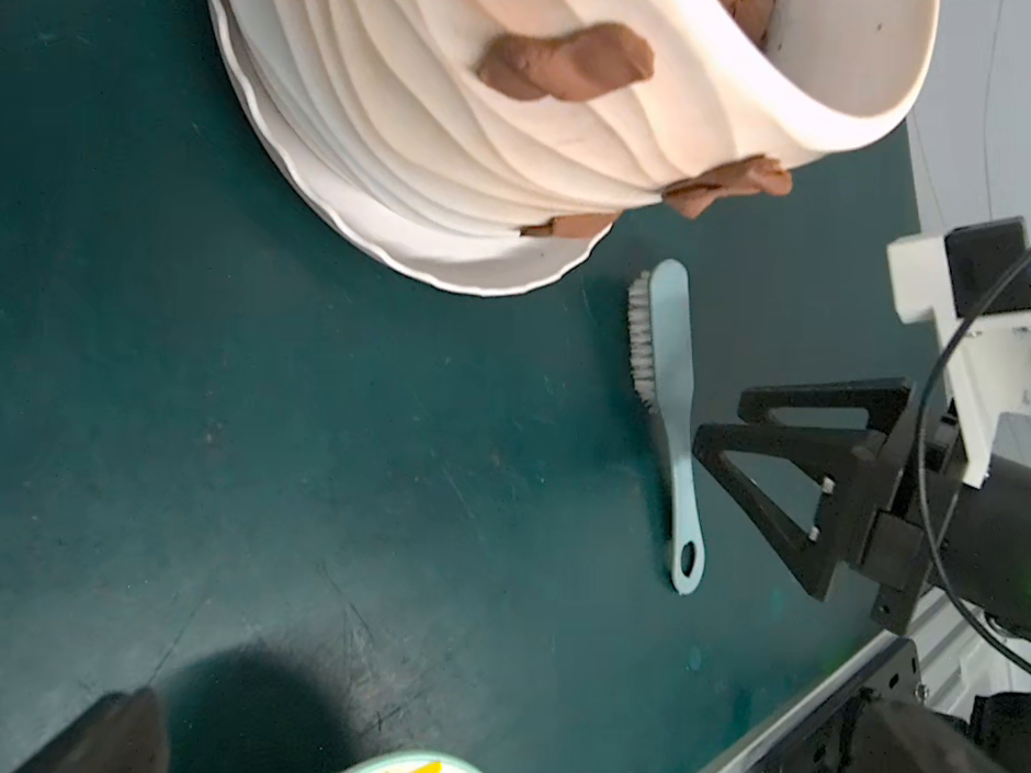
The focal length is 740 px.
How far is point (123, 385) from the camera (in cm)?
22.4
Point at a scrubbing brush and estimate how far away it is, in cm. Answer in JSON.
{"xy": [658, 302], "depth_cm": 36.9}
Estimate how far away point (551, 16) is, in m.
0.160
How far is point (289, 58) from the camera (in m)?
0.220
